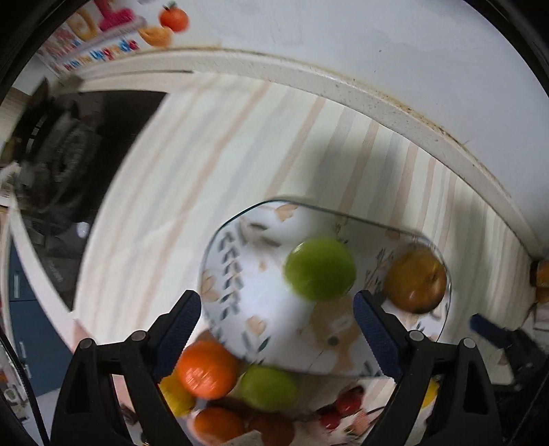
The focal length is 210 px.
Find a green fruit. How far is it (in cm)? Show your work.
Position in the image: (320, 269)
Edge pixels: (314, 238), (324, 301)
Span in pixels = √((324 − 314)² + (301 − 238)²) = 64 px
True span ≈ 5.2 cm
Depth = focal length × true span / span in pixels = 210 × 5.2 / 64 = 17.1 cm
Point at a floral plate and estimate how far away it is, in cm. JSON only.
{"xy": [240, 274], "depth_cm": 20.4}
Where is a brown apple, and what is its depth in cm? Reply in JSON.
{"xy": [415, 283], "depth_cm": 14.8}
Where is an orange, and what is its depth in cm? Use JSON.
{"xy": [206, 369], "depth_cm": 15.6}
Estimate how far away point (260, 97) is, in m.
0.24
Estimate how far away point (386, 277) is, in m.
0.18
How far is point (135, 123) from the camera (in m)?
0.24
